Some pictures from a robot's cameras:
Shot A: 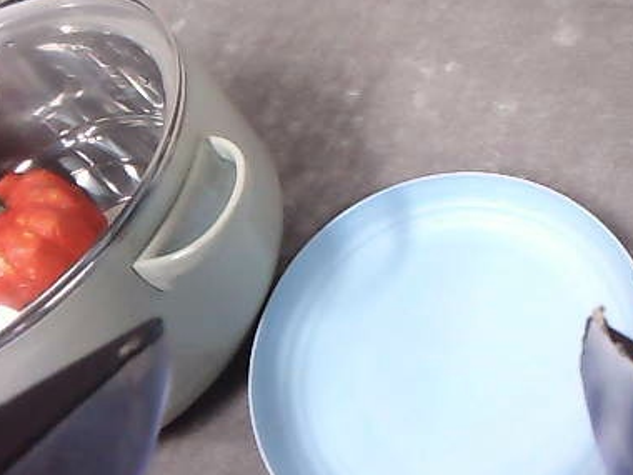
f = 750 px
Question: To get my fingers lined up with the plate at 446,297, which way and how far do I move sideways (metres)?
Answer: My estimate is 0.038 m right.

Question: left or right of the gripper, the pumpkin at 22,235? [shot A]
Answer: Left, judging by the image.

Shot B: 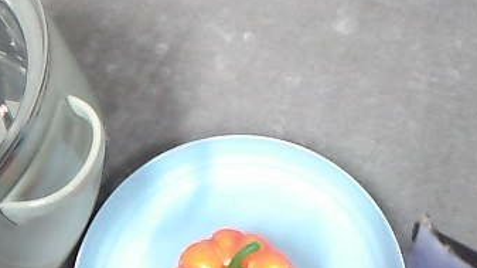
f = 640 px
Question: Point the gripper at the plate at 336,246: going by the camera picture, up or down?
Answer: Go down.

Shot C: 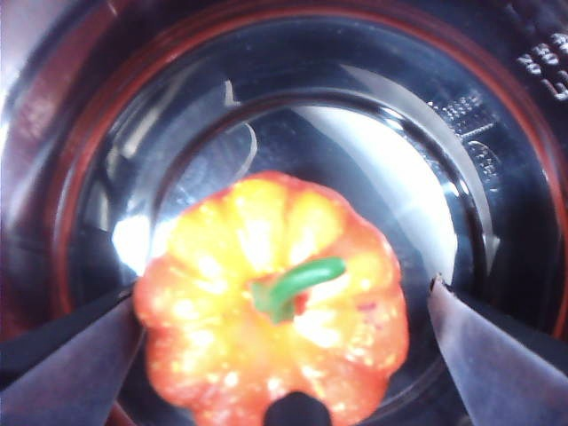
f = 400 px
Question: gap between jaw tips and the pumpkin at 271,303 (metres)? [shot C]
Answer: Roughly 0.047 m.

